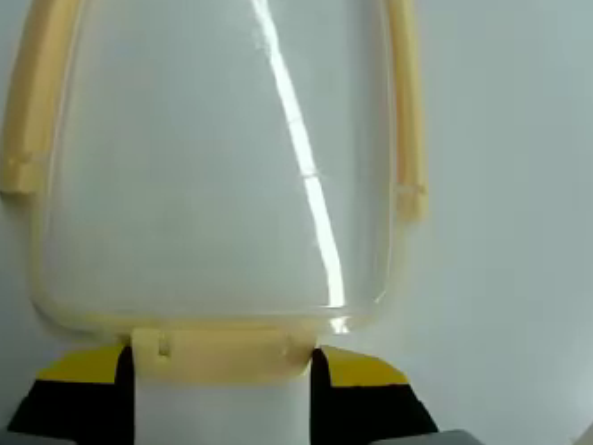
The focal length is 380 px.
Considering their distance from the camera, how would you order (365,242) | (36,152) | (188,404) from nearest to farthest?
(36,152) → (188,404) → (365,242)

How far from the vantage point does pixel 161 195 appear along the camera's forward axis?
0.126 metres

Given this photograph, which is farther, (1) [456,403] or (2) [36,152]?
(1) [456,403]

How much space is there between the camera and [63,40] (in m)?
0.113

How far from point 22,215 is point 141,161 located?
0.163 feet

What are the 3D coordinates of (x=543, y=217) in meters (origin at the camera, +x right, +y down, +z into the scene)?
(0.157, 0.001, 0.200)

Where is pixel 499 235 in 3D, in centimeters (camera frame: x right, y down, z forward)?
(11.0, 0.9, 18.3)

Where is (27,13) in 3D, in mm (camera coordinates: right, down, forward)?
(-106, -85, 107)

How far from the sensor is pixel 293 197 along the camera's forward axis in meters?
0.143

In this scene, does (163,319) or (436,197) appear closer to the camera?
(163,319)

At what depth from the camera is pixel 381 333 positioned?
15.7cm

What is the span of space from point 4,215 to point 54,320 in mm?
43

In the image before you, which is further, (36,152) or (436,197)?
(436,197)

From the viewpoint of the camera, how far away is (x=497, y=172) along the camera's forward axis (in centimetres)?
18.4

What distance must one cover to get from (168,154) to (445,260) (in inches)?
5.14

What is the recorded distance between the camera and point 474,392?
0.180 metres

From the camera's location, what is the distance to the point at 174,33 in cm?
12.7

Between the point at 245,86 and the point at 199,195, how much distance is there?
0.046 m

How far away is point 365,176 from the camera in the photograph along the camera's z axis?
0.154 meters

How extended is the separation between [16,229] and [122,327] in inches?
2.10

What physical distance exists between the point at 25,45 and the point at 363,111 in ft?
0.468

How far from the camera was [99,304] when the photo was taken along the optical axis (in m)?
0.119

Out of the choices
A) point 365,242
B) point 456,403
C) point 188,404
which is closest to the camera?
point 188,404
